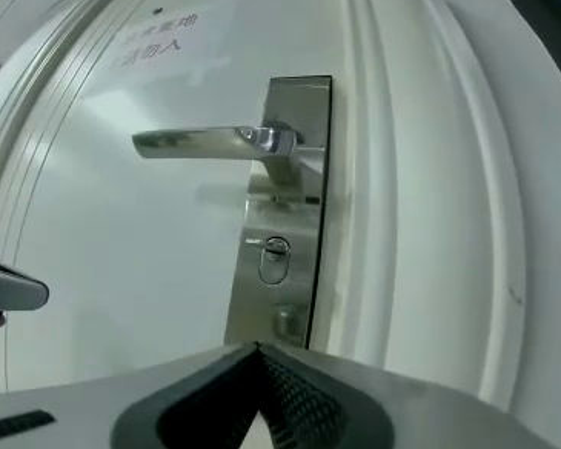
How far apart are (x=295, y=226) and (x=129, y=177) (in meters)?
0.215

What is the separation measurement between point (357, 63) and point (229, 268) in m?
0.240

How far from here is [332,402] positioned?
0.198 feet

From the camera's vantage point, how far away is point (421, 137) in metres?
0.163

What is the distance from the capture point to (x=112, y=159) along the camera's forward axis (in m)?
0.267

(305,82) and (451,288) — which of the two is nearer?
(451,288)

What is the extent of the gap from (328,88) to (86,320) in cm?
38.3

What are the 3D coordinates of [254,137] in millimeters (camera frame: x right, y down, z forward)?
(-17, -59, 152)

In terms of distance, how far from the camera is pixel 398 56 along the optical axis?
18.9 centimetres

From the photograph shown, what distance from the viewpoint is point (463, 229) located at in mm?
135

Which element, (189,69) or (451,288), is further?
(189,69)

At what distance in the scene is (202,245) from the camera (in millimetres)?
211

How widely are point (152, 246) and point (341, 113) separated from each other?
0.778 ft

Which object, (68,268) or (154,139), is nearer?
(154,139)

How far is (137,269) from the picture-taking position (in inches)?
8.49

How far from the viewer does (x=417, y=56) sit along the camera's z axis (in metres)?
0.180

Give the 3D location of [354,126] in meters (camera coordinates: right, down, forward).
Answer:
(0.063, -0.083, 0.189)

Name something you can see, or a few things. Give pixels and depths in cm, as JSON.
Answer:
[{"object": "keyhole cylinder", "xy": [274, 256], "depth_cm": 18.9}, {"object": "handle", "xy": [212, 140], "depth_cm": 15.7}]
